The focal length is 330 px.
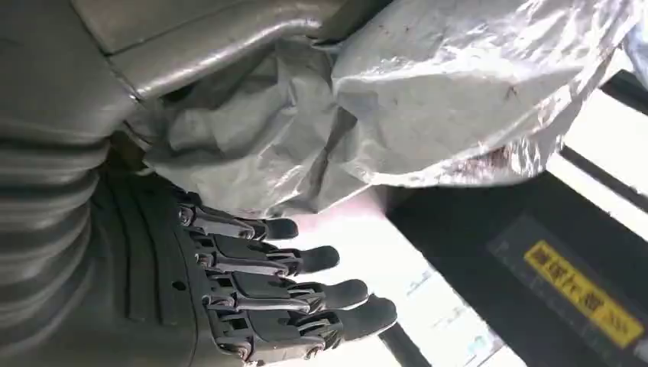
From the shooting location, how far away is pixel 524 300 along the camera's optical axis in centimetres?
30.7

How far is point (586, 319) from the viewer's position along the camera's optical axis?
0.284 meters

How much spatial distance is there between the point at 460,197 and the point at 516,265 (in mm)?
85

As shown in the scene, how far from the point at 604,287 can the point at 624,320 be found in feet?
0.091

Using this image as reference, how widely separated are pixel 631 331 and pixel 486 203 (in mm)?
151

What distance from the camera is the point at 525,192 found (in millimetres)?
334

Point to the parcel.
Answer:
[397,115]

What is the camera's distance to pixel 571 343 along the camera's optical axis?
0.932 ft

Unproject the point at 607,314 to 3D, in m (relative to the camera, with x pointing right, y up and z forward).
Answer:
(0.241, -0.110, 0.280)

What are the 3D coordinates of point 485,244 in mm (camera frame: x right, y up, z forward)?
(163, -59, 334)

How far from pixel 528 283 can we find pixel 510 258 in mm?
26

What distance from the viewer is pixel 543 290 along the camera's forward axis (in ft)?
0.994

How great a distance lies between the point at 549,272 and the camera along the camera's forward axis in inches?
12.00

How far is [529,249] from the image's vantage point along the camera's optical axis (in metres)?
0.317

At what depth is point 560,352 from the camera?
0.286 meters
